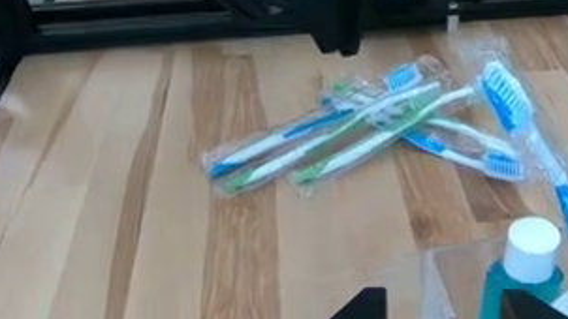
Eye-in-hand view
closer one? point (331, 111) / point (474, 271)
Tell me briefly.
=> Point (474, 271) is closer to the camera.
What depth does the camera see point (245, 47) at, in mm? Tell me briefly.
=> I'd estimate 608 mm.
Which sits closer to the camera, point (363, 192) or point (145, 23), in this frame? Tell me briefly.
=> That would be point (363, 192).
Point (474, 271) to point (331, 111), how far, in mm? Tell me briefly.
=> It comes to 225 mm.
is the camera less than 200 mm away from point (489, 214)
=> no
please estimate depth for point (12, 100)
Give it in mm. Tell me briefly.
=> Roughly 568 mm from the viewpoint.
